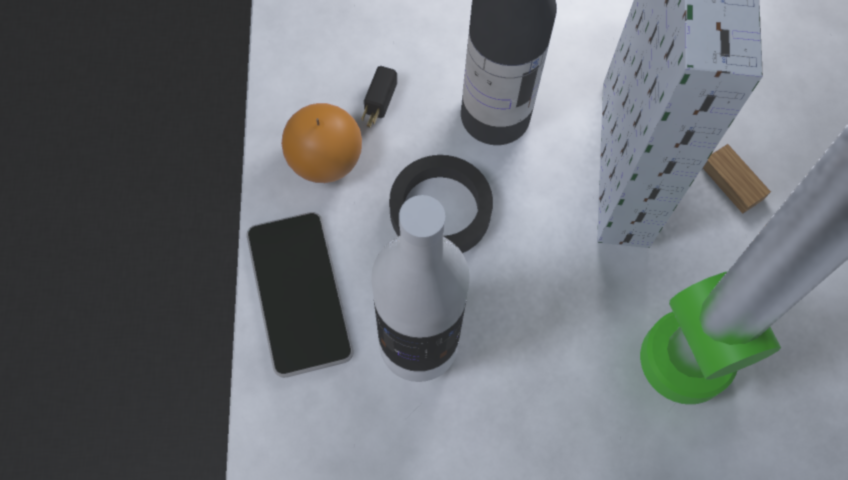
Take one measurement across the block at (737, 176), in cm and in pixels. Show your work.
Real size ≈ 3.6 cm
Edges: (722, 190), (748, 167)
Size in the image = sqrt((748 - 722)^2 + (190 - 167)^2) = 35 px
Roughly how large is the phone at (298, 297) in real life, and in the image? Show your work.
Real size ≈ 15.9 cm
Edges: (280, 219), (315, 369)
Size in the image = sqrt((315 - 280)^2 + (369 - 219)^2) = 154 px
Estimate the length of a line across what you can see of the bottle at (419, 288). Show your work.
Real size ≈ 7.3 cm
Edges: (373, 293), (468, 283)
Size in the image = sqrt((468 - 373)^2 + (293 - 283)^2) = 96 px
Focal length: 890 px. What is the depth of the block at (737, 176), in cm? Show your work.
Depth = focal length * real size / size in the image = 890 * 3.6 / 35 = 91.5 cm
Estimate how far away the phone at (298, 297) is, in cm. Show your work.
Depth = focal length * real size / size in the image = 890 * 15.9 / 154 = 91.9 cm
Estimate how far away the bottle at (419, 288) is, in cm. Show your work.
Depth = focal length * real size / size in the image = 890 * 7.3 / 96 = 67.7 cm
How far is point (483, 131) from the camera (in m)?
0.921
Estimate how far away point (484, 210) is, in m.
0.885
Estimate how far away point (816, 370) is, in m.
0.852
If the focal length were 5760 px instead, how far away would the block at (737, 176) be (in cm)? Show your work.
Depth = focal length * real size / size in the image = 5760 * 3.6 / 35 = 592.5 cm
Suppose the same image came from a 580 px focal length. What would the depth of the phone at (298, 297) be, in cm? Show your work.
Depth = focal length * real size / size in the image = 580 * 15.9 / 154 = 59.9 cm
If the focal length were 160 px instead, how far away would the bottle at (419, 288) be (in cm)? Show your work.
Depth = focal length * real size / size in the image = 160 * 7.3 / 96 = 12.2 cm
